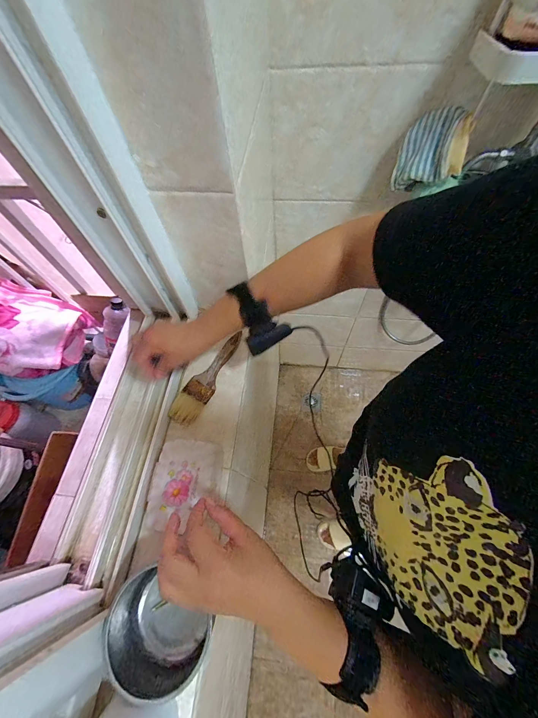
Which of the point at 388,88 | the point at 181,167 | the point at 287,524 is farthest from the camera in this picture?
the point at 287,524

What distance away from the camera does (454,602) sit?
7.95 inches

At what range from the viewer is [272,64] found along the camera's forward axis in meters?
0.429

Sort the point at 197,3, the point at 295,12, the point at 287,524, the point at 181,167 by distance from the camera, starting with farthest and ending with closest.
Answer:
1. the point at 287,524
2. the point at 295,12
3. the point at 181,167
4. the point at 197,3

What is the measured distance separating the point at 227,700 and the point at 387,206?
1775mm

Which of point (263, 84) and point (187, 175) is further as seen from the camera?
point (263, 84)

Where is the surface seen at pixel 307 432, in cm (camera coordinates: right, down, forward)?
(18.1, 34.3, 126.2)

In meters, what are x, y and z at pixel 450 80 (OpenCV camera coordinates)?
(0.284, -0.437, 0.422)

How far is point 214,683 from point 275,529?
2.049 ft

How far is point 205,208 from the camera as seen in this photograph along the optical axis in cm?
33.2

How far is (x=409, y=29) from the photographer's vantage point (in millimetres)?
369

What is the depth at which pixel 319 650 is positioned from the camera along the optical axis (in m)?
0.239

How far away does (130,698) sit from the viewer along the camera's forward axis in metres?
0.244

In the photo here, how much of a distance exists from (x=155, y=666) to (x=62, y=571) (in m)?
0.143

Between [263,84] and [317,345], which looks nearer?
[263,84]

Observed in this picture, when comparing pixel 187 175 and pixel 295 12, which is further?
pixel 295 12

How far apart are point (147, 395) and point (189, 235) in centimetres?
24.3

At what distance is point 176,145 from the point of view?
277 mm

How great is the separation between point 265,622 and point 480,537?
0.192 m

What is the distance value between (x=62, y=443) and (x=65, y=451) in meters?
0.018

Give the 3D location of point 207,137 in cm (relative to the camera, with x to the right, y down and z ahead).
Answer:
(-6.1, -22.1, 26.8)

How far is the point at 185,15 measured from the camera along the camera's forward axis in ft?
0.647

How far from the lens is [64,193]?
296mm
